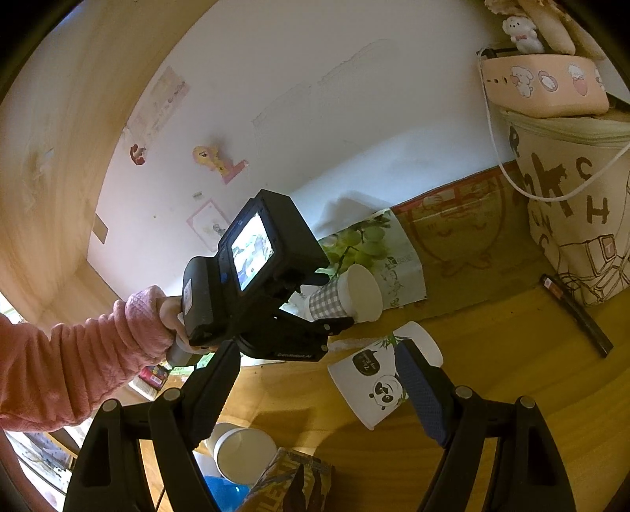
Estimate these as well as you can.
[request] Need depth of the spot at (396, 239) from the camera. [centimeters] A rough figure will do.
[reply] 29 cm
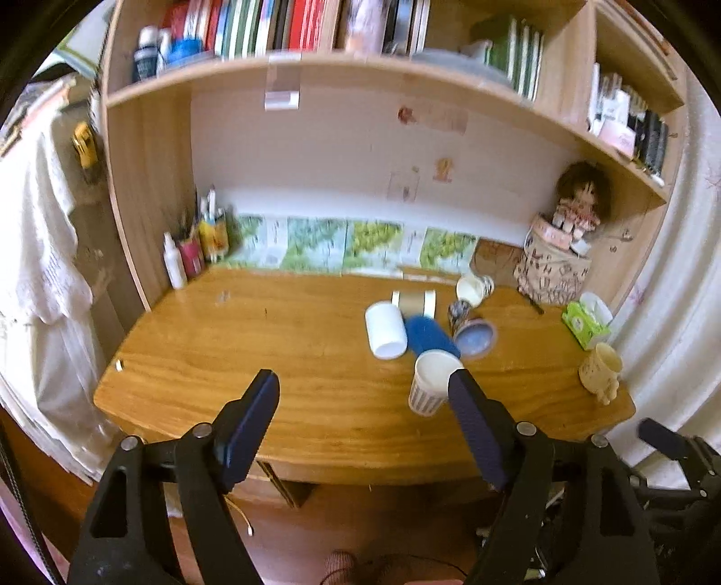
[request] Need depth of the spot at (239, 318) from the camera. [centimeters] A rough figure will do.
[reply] 51 cm
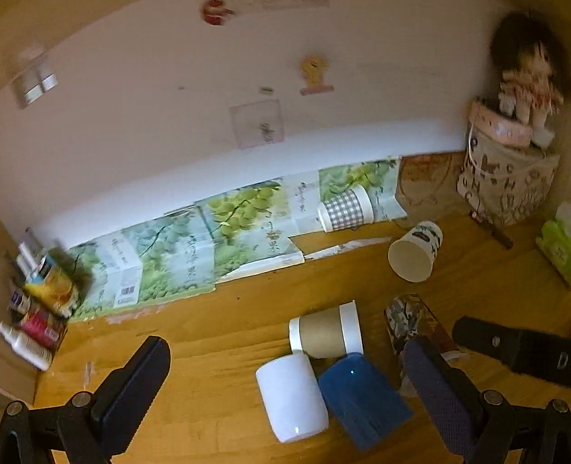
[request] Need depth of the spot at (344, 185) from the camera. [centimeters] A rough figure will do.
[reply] 50 cm
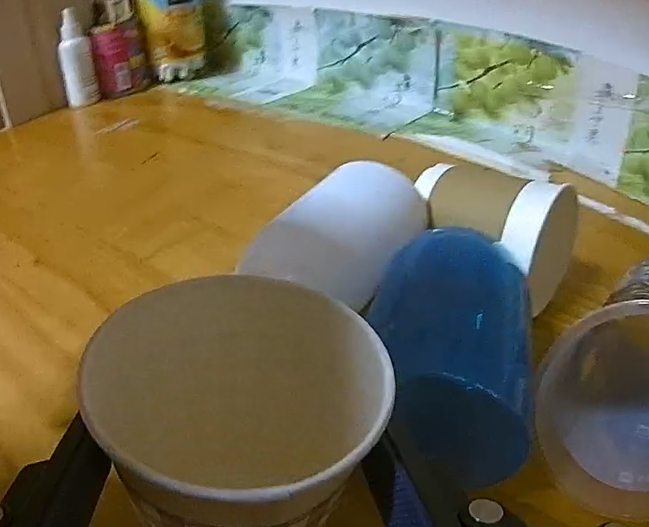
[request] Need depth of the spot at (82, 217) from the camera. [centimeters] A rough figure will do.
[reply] 32 cm
